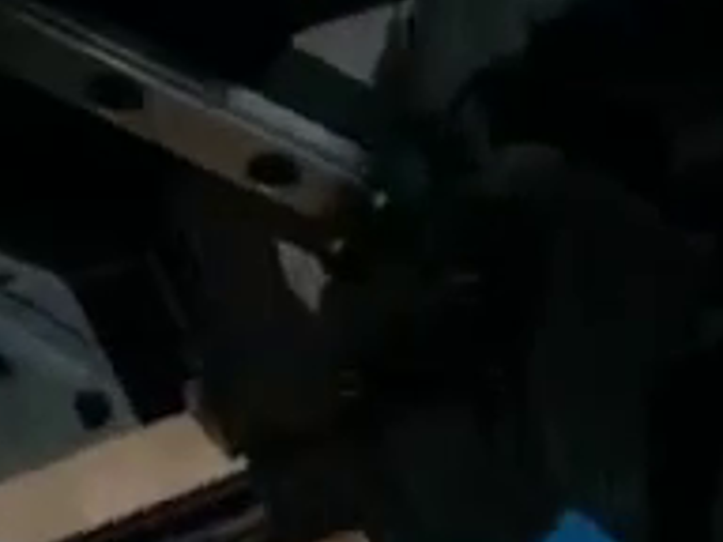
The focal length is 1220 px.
From where the picture was taken, the surface at column 416, row 69 is about 16.2 cm away.
The z-distance from the camera to the surface at column 619, row 506 is 12.7 cm.
The distance between the lens and the surface at column 28, row 58 is 13.9 cm.
The distance from the camera to the surface at column 442, row 35 comes out to 16.6 cm.
From the viewpoint of this photo, the surface at column 649, row 506 is 13.0 cm away.
The surface at column 608, row 1 appears at a camera distance of 15.0 cm.
